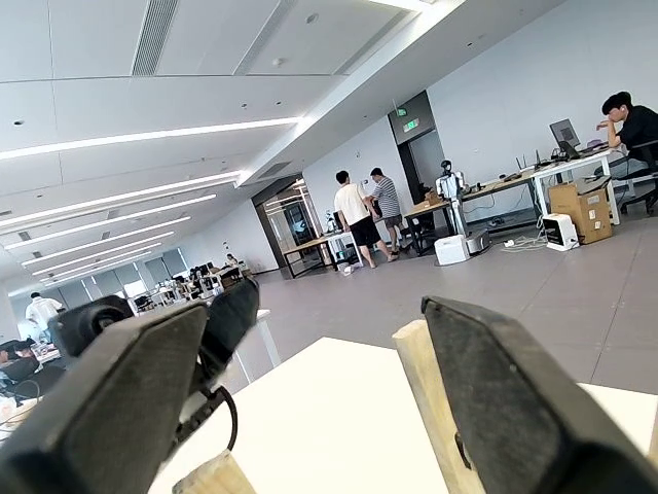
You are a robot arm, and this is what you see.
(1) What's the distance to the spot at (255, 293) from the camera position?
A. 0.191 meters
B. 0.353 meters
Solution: A.
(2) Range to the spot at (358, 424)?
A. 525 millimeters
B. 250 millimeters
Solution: A.
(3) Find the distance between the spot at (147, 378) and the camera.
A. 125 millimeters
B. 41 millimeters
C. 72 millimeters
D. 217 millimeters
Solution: C.
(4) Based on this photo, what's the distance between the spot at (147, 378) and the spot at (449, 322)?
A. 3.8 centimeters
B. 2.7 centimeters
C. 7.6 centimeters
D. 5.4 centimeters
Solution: C.
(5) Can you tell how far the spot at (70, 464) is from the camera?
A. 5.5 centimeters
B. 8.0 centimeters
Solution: A.
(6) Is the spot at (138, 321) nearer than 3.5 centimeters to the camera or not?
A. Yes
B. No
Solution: B.
